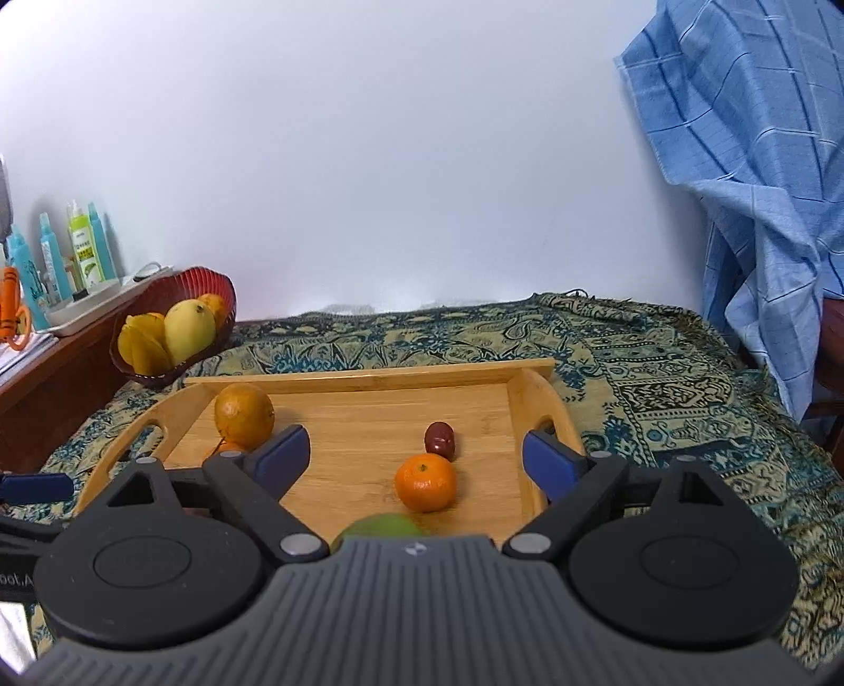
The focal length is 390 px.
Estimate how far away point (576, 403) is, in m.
0.310
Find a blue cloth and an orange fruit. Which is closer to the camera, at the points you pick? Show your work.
Blue cloth: at (719, 108), depth ≈ 37.5 cm
Orange fruit: at (426, 479), depth ≈ 21.7 cm
Compare the depths: 21.7 < 37.5
Closer: orange fruit
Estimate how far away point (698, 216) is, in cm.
52.4
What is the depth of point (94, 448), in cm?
33.0
